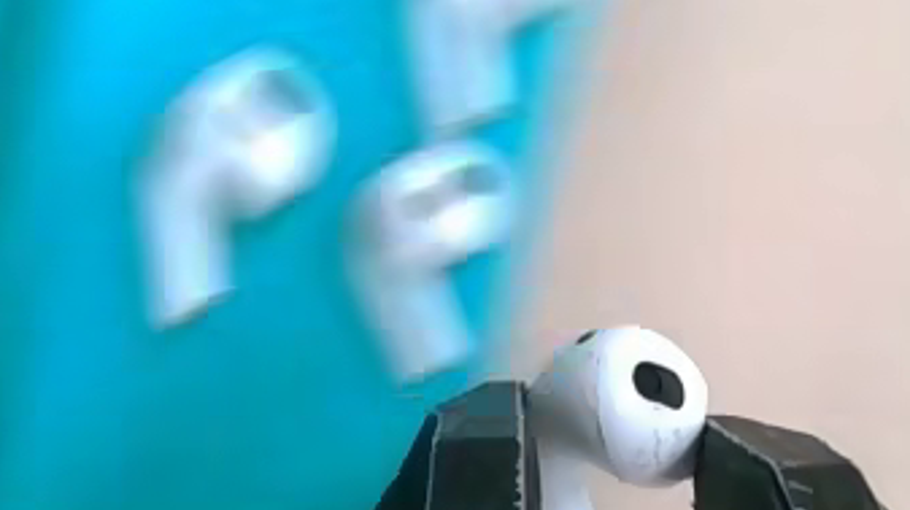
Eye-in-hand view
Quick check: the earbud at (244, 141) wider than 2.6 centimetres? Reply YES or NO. NO
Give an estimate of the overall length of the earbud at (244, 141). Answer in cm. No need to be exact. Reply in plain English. Probably 3 centimetres.
